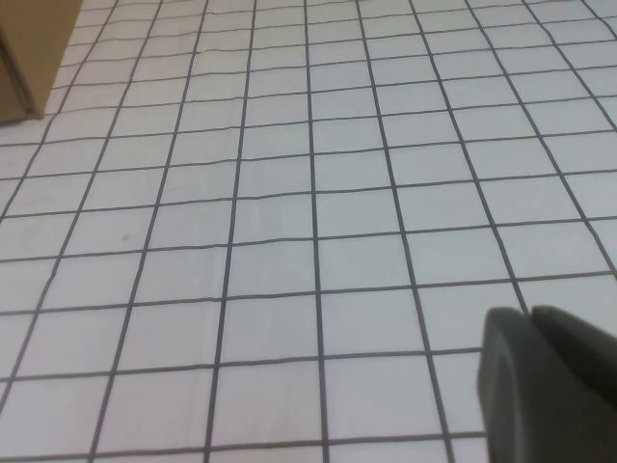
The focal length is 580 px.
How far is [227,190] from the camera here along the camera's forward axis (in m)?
0.355

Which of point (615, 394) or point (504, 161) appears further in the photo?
point (504, 161)

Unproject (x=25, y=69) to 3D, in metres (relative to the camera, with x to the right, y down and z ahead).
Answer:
(-0.193, -0.118, 0.411)

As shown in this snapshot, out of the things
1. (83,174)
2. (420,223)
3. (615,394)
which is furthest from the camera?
(83,174)

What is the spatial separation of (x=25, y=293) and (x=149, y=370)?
92mm

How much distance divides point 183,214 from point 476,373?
7.31 inches

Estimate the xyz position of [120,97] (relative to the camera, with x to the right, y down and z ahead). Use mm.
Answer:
(-137, -108, 448)

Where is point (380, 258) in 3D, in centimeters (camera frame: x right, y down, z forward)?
(4.1, 1.1, 30.2)

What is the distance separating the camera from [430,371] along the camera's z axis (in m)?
0.251

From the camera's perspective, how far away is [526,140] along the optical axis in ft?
1.196

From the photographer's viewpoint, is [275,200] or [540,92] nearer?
[275,200]

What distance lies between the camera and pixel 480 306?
27.4cm

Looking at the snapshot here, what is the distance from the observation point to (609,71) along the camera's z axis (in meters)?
0.414

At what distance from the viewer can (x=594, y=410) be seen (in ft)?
0.248

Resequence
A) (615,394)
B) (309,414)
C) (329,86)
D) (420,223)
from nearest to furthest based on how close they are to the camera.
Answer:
(615,394) < (309,414) < (420,223) < (329,86)

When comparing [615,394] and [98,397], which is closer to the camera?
[615,394]

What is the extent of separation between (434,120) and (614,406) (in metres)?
0.332

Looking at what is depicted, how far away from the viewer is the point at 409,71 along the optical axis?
43.9cm

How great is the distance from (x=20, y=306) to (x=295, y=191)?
16.1cm

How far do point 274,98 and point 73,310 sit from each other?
21.4 cm

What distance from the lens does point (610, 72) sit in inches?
16.24

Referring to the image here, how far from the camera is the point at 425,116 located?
39.5 cm

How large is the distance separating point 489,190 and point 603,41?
205 millimetres
